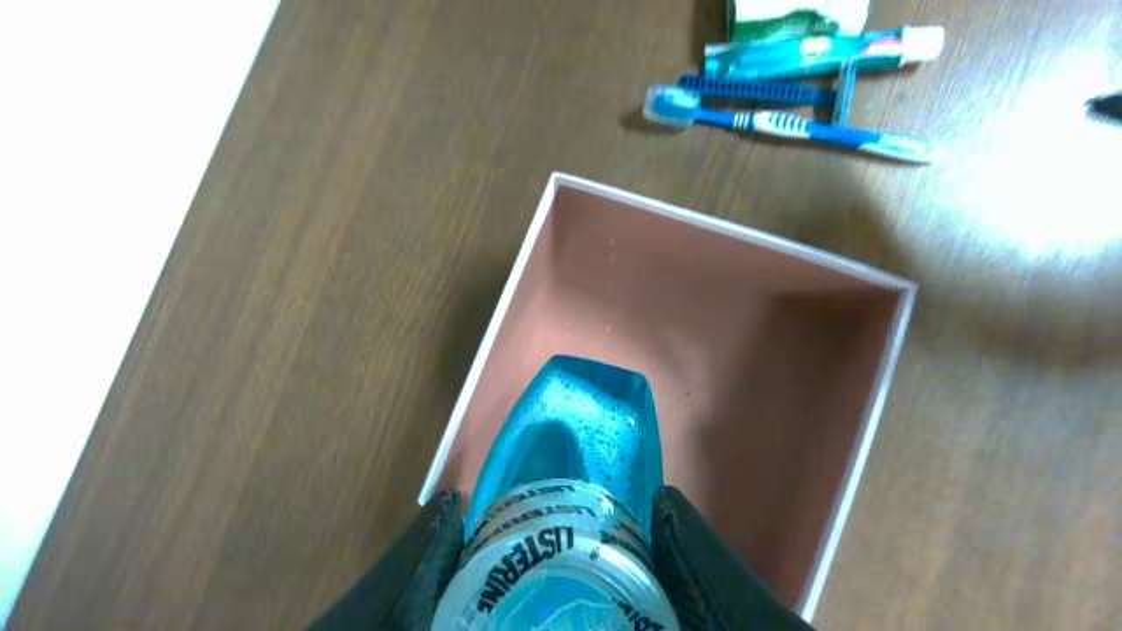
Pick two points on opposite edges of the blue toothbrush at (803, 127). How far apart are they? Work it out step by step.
Actual span ≈ 18.9 cm
Opposite edges: (647, 101), (934, 149)
Apparent span = √((934 - 647)² + (149 - 101)²) = 291 px
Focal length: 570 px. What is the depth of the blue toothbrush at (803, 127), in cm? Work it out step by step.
Depth = focal length × actual span / apparent span = 570 × 18.9 / 291 = 37.0 cm
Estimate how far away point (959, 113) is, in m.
0.369
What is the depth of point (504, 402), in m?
0.379
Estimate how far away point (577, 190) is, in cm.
31.3
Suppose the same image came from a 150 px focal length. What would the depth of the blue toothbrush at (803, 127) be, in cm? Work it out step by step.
Depth = focal length × actual span / apparent span = 150 × 18.9 / 291 = 9.7 cm
